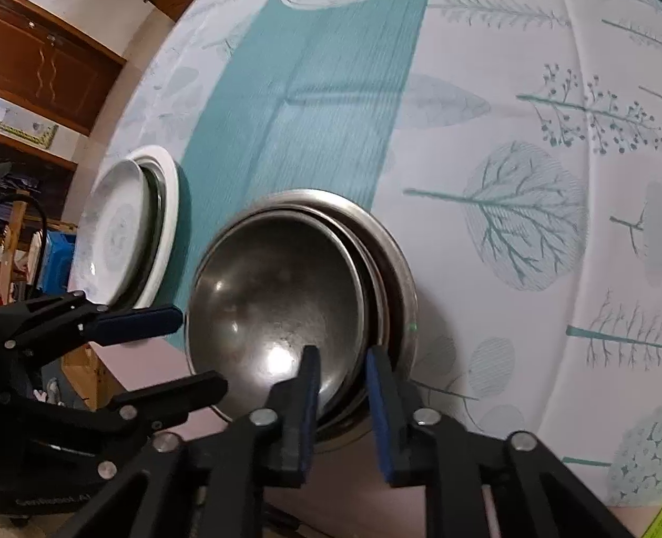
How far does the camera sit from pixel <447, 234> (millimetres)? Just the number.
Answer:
192
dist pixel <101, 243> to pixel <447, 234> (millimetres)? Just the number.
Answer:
400
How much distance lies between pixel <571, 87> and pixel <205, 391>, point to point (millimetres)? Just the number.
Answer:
307
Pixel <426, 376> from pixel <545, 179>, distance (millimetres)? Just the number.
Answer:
149
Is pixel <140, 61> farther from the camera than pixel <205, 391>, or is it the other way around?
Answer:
pixel <140, 61>
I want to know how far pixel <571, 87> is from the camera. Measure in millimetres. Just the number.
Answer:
164
